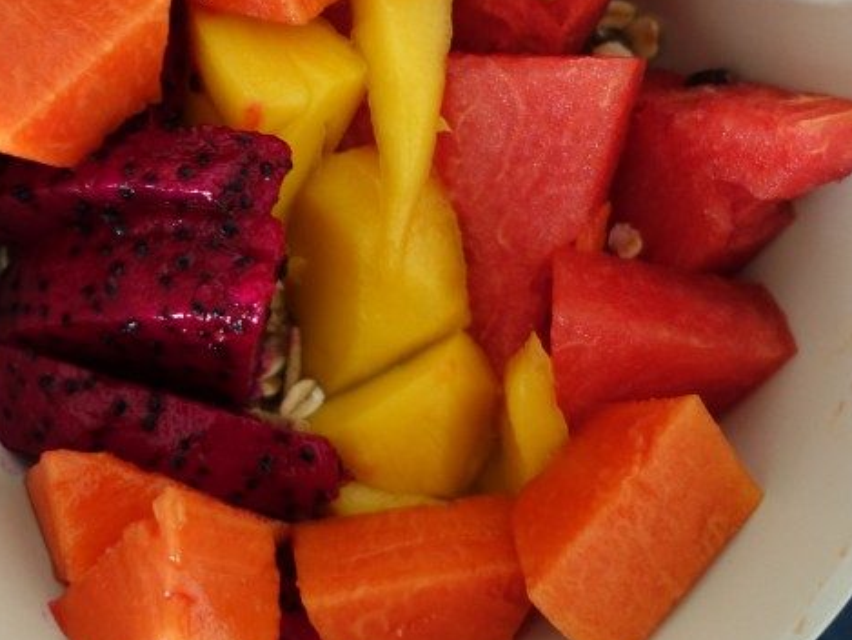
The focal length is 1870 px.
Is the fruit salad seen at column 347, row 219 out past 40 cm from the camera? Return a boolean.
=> False
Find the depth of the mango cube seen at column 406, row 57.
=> 25.6 cm.
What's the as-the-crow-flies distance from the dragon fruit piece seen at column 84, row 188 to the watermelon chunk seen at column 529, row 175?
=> 6.3 cm.
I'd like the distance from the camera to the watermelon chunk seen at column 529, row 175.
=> 26.3 cm.
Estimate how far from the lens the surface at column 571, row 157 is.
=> 26.2 cm.
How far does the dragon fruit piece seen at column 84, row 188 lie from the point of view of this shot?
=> 24.5 cm.
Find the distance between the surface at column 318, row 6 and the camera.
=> 25.6 cm.
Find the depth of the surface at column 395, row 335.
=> 26.0 cm.
